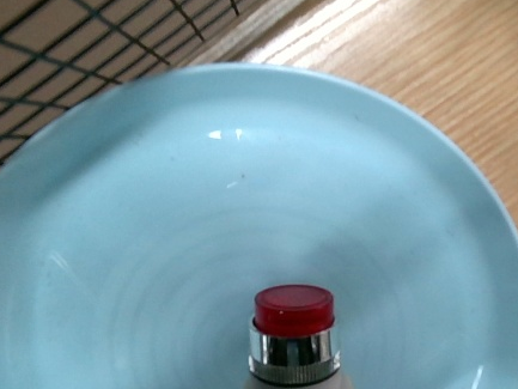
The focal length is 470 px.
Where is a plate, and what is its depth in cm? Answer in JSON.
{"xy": [111, 260], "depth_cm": 14.7}
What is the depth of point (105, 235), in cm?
14.4
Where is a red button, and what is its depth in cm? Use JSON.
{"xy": [292, 311], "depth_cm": 12.2}
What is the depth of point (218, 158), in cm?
14.3
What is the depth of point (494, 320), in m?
0.163
